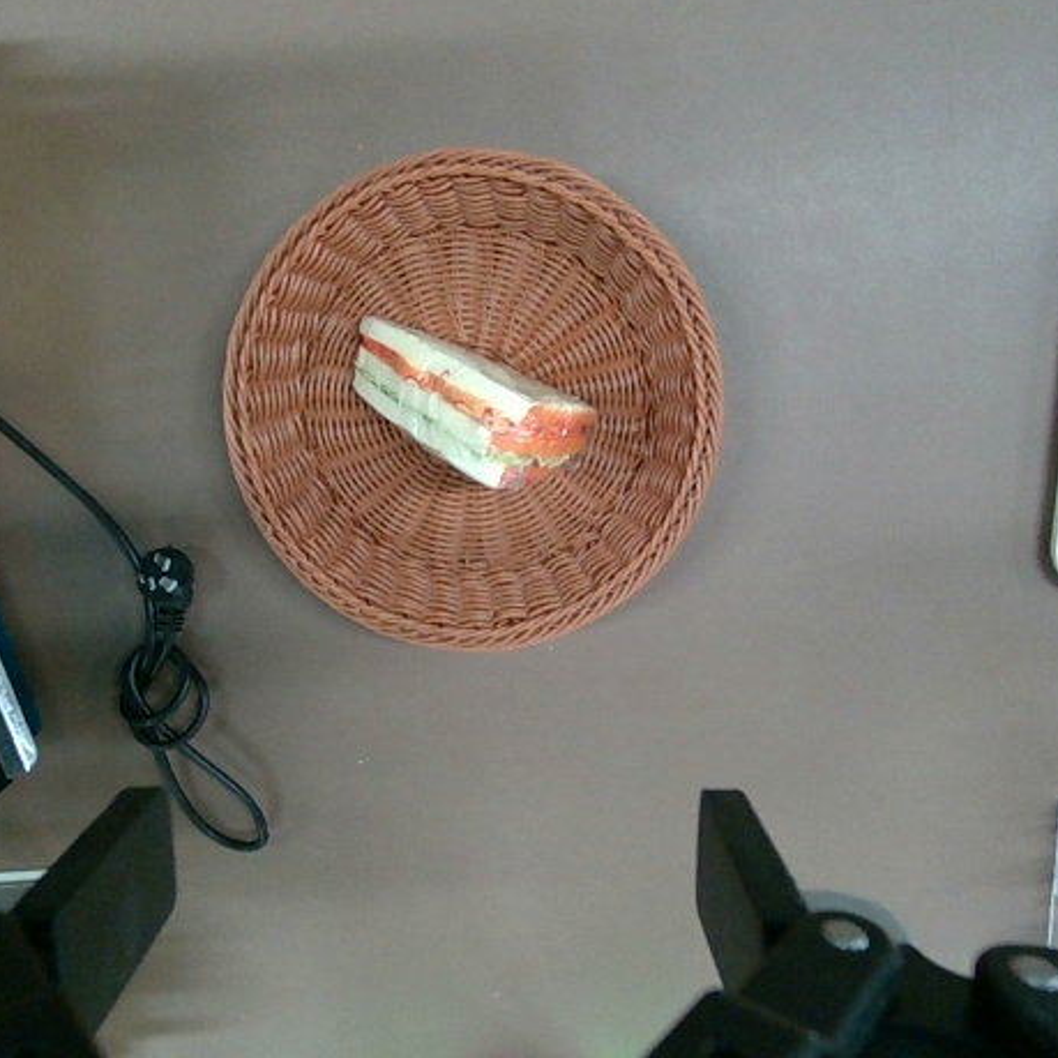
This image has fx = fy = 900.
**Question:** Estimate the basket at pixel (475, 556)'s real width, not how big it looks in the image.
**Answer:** 29.1 centimeters

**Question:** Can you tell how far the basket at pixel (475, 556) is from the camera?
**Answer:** 58.5 centimeters

